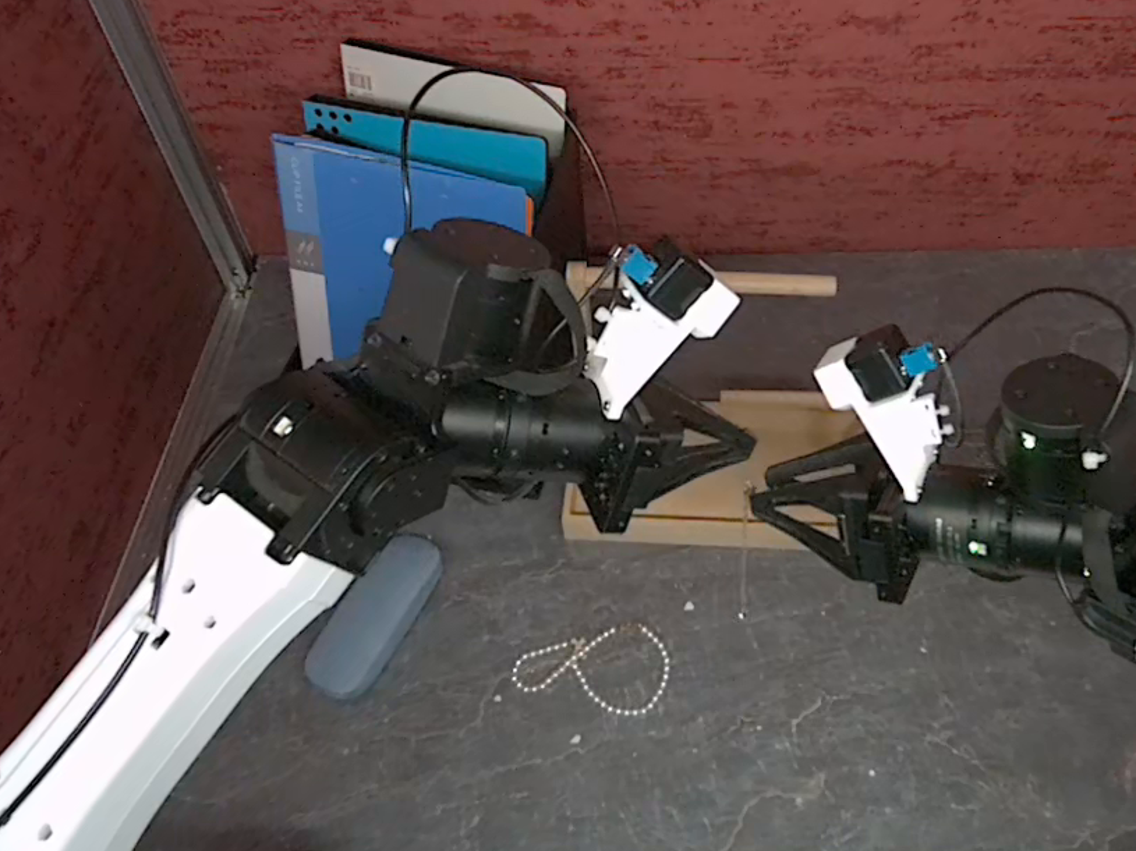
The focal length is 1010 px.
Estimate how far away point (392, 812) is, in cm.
83.5
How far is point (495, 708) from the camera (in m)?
0.888
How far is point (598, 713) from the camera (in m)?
0.884
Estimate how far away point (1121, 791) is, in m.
0.851
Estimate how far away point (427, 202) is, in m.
0.885
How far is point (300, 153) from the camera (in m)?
0.898
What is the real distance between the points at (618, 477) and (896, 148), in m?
0.740
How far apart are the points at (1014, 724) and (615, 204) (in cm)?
70.3
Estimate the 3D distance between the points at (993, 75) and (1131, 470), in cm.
69.4
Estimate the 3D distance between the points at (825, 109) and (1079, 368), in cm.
64.5
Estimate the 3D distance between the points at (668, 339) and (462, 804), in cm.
52.9
